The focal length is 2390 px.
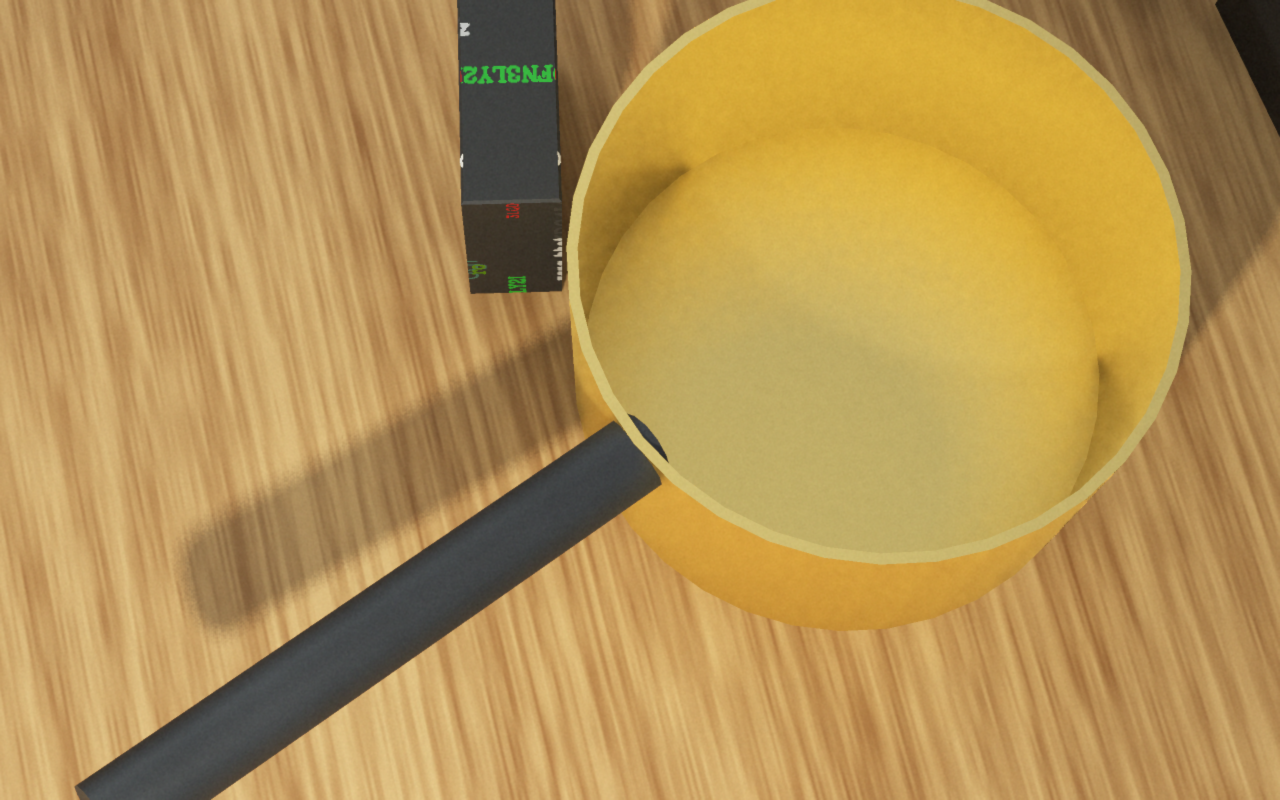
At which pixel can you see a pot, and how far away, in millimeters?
(802, 347), 737 millimeters

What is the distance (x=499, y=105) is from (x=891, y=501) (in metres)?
0.168

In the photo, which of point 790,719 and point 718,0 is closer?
point 790,719

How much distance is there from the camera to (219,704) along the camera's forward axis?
23.02 inches

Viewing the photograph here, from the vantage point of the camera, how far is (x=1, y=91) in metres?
0.759

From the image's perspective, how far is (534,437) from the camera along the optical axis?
28.74 inches

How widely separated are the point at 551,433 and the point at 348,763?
11.7cm

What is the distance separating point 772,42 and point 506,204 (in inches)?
3.67

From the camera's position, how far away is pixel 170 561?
0.715 meters

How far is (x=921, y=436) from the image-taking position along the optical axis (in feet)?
2.394

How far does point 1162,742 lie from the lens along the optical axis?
708 millimetres

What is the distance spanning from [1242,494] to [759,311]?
15.8cm

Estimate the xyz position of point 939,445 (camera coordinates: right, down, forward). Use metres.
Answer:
(0.091, 0.014, 0.729)

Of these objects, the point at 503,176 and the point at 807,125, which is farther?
the point at 807,125

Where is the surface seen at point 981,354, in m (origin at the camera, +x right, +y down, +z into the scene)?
(0.105, -0.014, 0.738)

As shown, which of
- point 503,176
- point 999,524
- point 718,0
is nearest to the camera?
point 503,176

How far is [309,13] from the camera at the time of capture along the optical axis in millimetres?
770

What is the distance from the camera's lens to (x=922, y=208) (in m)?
0.752
